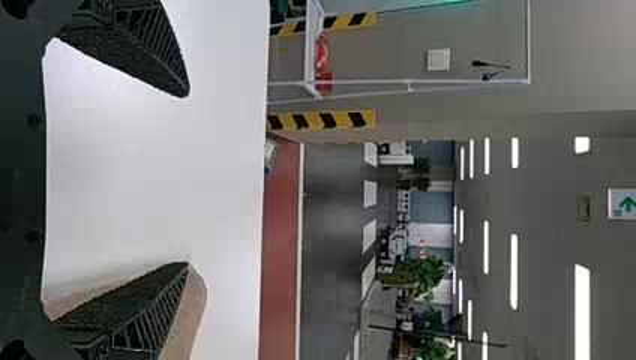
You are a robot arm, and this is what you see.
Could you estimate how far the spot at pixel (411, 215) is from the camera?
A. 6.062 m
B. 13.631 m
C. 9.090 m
B.
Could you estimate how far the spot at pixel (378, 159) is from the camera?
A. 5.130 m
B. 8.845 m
B.
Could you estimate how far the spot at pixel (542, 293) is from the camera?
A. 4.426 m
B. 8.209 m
A.
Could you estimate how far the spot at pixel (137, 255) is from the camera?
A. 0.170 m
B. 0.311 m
B.
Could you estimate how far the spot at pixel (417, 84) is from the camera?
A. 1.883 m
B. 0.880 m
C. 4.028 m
A.
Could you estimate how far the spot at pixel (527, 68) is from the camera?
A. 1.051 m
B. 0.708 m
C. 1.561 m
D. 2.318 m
C.
